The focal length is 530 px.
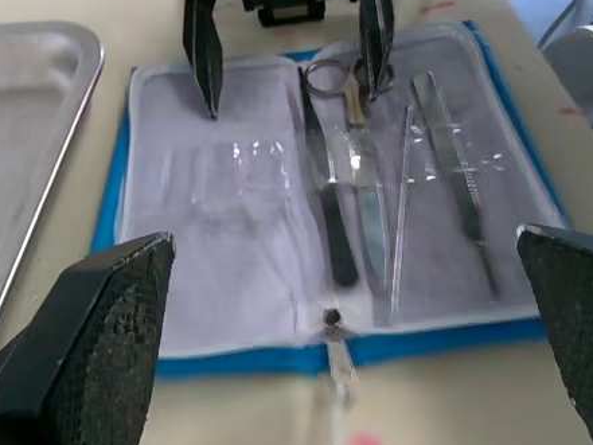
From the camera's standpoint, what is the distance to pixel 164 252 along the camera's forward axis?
99 mm

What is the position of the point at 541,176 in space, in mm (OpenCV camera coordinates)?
(96, -18, 206)

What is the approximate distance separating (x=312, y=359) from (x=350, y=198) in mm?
68

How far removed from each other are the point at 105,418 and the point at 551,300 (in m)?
0.073

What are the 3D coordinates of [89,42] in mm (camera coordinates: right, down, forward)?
(-106, -92, 264)

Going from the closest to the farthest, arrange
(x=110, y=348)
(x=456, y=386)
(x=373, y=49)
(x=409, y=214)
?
(x=110, y=348), (x=456, y=386), (x=409, y=214), (x=373, y=49)

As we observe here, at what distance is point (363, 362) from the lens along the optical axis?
0.175m

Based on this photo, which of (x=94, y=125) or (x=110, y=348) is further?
(x=94, y=125)

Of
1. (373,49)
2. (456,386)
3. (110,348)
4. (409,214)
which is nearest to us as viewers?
(110,348)

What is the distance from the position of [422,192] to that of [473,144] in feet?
0.107

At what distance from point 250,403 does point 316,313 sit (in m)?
0.036

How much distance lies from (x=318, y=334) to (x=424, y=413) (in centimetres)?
4.1

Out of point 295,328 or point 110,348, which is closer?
point 110,348

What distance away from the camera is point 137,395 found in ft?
0.262

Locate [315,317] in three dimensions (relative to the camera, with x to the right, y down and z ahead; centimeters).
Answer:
(0.7, 3.2, 18.4)

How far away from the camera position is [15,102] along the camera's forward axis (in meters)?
0.294

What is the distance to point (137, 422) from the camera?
8.0 centimetres

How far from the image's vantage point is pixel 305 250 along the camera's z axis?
200 millimetres

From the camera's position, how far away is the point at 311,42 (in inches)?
11.12

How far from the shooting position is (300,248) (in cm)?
20.1

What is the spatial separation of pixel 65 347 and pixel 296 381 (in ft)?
0.403

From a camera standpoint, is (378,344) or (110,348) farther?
(378,344)

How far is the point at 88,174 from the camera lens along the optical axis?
0.252m
